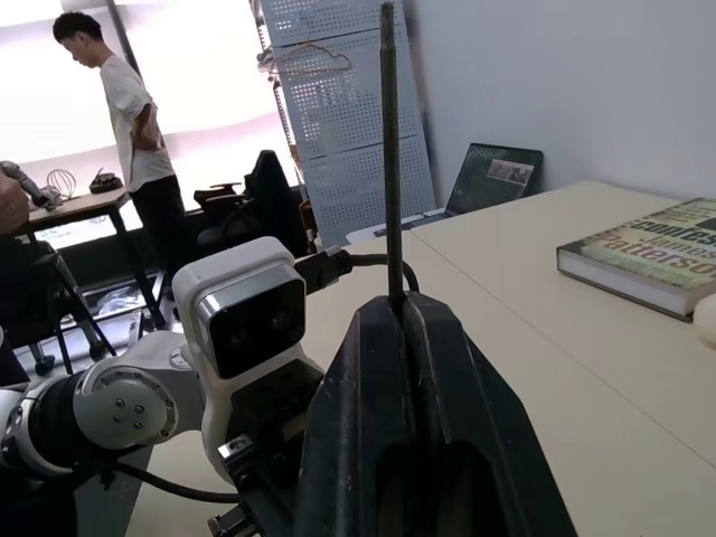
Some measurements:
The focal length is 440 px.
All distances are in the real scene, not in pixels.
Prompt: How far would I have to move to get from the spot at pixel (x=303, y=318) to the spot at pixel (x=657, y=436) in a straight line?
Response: Approx. 0.278 m

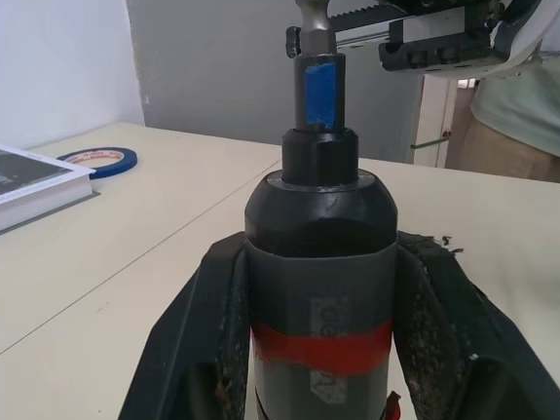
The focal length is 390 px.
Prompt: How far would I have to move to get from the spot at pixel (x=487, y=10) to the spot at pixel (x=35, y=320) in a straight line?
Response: Approx. 0.304 m

